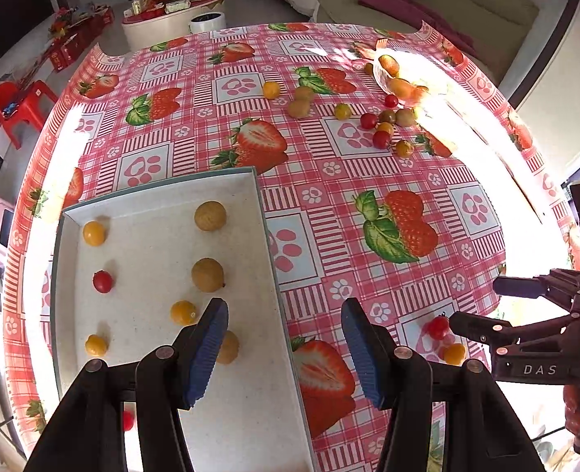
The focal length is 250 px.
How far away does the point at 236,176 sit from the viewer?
213 mm

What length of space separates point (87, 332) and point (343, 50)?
56.4cm

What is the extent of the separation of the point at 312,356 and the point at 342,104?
27.5 centimetres

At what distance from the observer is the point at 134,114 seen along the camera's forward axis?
281 mm

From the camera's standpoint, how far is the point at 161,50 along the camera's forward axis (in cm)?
35.9

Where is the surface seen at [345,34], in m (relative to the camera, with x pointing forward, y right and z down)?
(0.413, 0.123, -0.436)

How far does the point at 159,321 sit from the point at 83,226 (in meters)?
0.145

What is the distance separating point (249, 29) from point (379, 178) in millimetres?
432

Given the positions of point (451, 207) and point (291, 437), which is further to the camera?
point (451, 207)

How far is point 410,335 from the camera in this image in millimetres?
196

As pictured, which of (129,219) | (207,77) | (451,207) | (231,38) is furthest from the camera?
(231,38)

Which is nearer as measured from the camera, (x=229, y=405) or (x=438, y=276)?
(x=229, y=405)

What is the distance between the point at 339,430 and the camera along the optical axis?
0.529 ft

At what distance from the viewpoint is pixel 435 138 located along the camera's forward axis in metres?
0.297

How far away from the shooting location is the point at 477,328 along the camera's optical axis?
5.06 inches

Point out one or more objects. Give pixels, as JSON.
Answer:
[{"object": "white tray", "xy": [270, 245]}]

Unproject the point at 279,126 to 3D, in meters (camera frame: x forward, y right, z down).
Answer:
(0.278, -0.011, -0.129)

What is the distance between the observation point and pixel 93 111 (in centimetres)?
28.1
